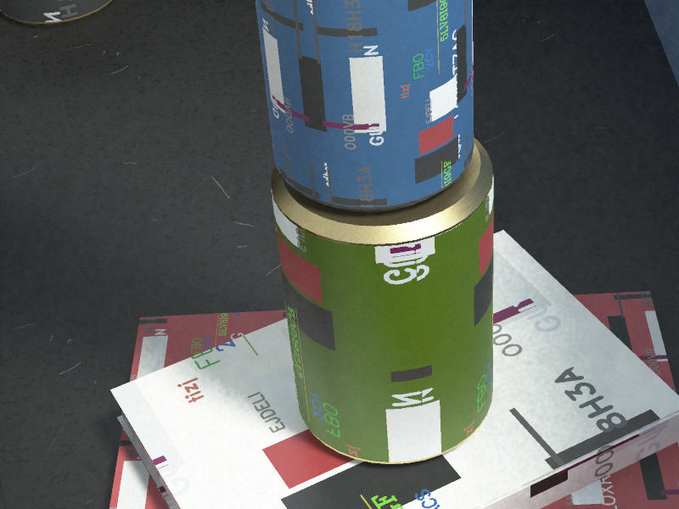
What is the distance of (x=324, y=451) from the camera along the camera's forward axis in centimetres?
51.9

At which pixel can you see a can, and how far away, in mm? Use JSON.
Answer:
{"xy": [391, 317], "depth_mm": 462}

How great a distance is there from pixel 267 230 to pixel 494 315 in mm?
140

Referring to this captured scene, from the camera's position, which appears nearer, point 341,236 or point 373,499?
point 341,236

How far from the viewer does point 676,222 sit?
2.128 ft

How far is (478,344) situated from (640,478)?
86 mm

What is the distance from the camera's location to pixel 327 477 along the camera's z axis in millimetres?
509

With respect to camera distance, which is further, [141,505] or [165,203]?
[165,203]

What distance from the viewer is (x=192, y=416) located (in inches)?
21.17

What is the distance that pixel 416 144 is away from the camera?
0.430 meters

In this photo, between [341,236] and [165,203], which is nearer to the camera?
[341,236]

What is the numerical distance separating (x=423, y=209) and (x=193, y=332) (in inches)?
7.14

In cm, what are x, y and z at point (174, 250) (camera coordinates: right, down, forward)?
(-7.7, -0.2, 65.8)

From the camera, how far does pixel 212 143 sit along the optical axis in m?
0.723

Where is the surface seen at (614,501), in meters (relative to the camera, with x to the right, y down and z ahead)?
(0.100, 0.090, 0.513)

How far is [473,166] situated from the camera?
0.463 metres

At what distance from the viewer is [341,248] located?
0.446m

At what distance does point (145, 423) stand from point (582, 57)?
1.148ft
